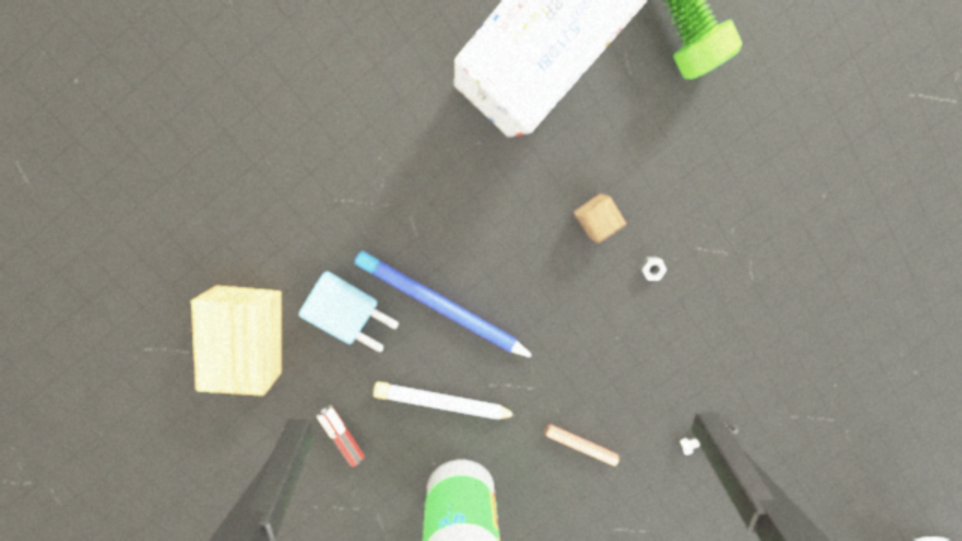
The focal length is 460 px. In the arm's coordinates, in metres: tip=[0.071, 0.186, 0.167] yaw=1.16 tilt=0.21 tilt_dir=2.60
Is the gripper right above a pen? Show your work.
Pen: pixel (439, 302)
Going straight down, the gripper lands at: (476, 266)
Gap right in the image ≈ -0.024 m
Gap up in the image ≈ -0.022 m
Image right, in the arm's axes = (cos(yaw), sin(yaw)) = (cos(1.16), sin(1.16)) = (0.399, 0.917)
Image up, in the arm's axes = (-sin(yaw), cos(yaw)) = (-0.917, 0.399)
Move = gap right * image right + gap up * image up = -0.024 * (0.399, 0.917) + (-0.022) * (-0.917, 0.399) = (0.011, -0.031) m
New position = tip + move = (0.071, 0.186) + (0.011, -0.031) = (0.082, 0.155) m
Length of the move = sqrt(0.011^2 + (-0.031)^2) = 0.033 m
Lined up (within 0.02 m)? 0.033 >= 0.02, so no
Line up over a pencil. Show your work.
Pencil: pixel (439, 401)
Going straight down, the gripper lands at: (476, 266)
Gap right in the image ≈ -0.025 m
Gap up in the image ≈ -0.092 m
Image right, in the arm's axes = (cos(yaw), sin(yaw)) = (cos(1.16), sin(1.16)) = (0.399, 0.917)
Image up, in the arm's axes = (-sin(yaw), cos(yaw)) = (-0.917, 0.399)
Move = gap right * image right + gap up * image up = -0.025 * (0.399, 0.917) + (-0.092) * (-0.917, 0.399) = (0.074, -0.060) m
New position = tip + move = (0.071, 0.186) + (0.074, -0.060) = (0.145, 0.126) m
Length of the move = sqrt(0.074^2 + (-0.060)^2) = 0.095 m
Lined up before moving (within 0.02 m)? 0.095 >= 0.02, so no
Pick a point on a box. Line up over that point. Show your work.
Box: pixel (535, 56)
Going straight down, the gripper lands at: (476, 266)
Gap right in the image ≈ 0.021 m
Gap up in the image ≈ 0.110 m
Image right, in the arm's axes = (cos(yaw), sin(yaw)) = (cos(1.16), sin(1.16)) = (0.399, 0.917)
Image up, in the arm's axes = (-sin(yaw), cos(yaw)) = (-0.917, 0.399)
Move = gap right * image right + gap up * image up = 0.021 * (0.399, 0.917) + 0.110 * (-0.917, 0.399) = (-0.092, 0.063) m
New position = tip + move = (0.071, 0.186) + (-0.092, 0.063) = (-0.021, 0.249) m
Length of the move = sqrt((-0.092)^2 + 0.063^2) = 0.112 m
Lined up before moving (within 0.02 m)? 0.112 >= 0.02, so no
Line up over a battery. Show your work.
Battery: pixel (340, 436)
Going straight down, the gripper lands at: (476, 266)
Gap right in the image ≈ -0.093 m
Gap up in the image ≈ -0.116 m
Image right, in the arm's axes = (cos(yaw), sin(yaw)) = (cos(1.16), sin(1.16)) = (0.399, 0.917)
Image up, in the arm's axes = (-sin(yaw), cos(yaw)) = (-0.917, 0.399)
Move = gap right * image right + gap up * image up = -0.093 * (0.399, 0.917) + (-0.116) * (-0.917, 0.399) = (0.069, -0.132) m
New position = tip + move = (0.071, 0.186) + (0.069, -0.132) = (0.140, 0.054) m
Length of the move = sqrt(0.069^2 + (-0.132)^2) = 0.149 m
Lined up before moving (within 0.02 m)? 0.149 >= 0.02, so no
